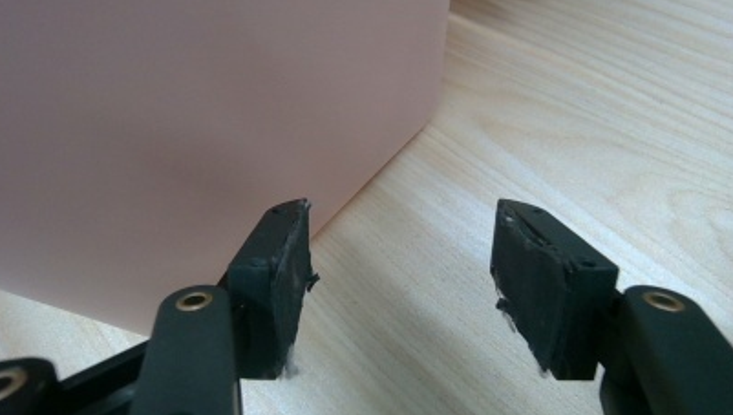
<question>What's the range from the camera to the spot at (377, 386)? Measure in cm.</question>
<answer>It's 12.5 cm away.</answer>
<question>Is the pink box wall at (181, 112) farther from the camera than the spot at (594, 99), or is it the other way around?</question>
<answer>The more distant is the spot at (594, 99).</answer>
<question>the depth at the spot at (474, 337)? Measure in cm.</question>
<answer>Maybe 12.9 cm.</answer>
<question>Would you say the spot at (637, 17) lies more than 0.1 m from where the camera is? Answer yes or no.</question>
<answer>yes</answer>
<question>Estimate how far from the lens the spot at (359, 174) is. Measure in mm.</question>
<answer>Estimated at 151 mm.</answer>
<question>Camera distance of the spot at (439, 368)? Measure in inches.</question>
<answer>Its depth is about 4.9 in.</answer>
